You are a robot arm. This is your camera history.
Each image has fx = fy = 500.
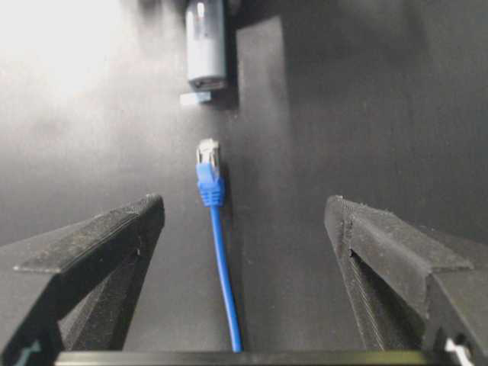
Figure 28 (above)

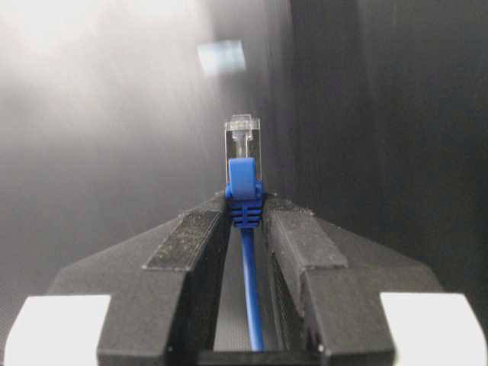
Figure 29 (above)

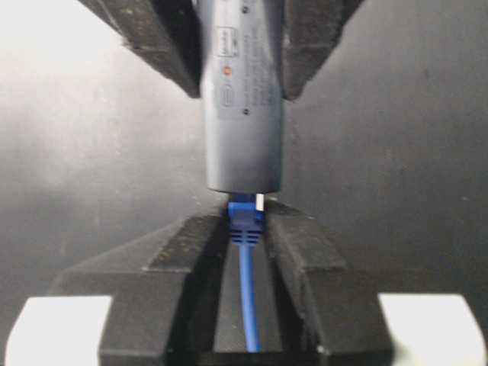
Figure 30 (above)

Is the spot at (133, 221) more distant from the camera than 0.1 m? yes
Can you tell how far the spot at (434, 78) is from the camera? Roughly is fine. 0.23 m
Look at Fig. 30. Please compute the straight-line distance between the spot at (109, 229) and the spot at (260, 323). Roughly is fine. 0.08 m
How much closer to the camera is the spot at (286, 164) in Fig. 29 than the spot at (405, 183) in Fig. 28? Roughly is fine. 0.07 m
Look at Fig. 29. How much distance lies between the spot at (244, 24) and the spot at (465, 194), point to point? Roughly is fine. 0.11 m
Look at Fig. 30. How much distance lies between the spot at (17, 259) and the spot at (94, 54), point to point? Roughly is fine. 0.11 m
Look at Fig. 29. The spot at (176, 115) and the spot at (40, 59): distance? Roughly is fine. 0.07 m
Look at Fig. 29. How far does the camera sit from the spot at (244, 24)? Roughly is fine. 0.21 m
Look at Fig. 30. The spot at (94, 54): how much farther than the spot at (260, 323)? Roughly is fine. 0.04 m
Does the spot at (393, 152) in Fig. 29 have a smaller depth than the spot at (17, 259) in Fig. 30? yes
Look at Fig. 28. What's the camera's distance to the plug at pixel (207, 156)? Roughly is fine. 0.27 m
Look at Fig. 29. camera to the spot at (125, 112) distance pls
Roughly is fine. 0.21 m
